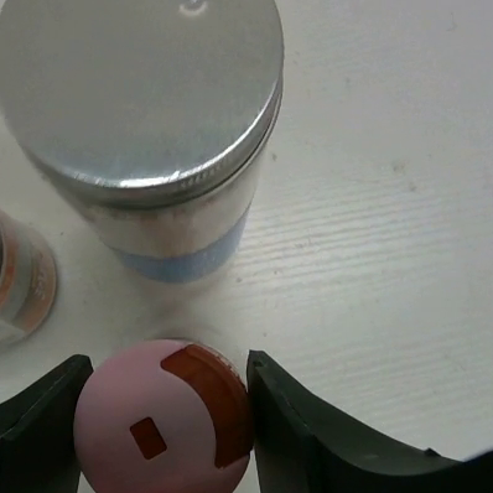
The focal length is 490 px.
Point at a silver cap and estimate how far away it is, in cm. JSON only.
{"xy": [138, 99], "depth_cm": 9.2}
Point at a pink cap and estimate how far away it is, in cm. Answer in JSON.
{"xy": [162, 426], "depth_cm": 12.2}
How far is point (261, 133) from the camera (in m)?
0.10
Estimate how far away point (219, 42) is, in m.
0.09
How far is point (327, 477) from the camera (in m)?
0.07
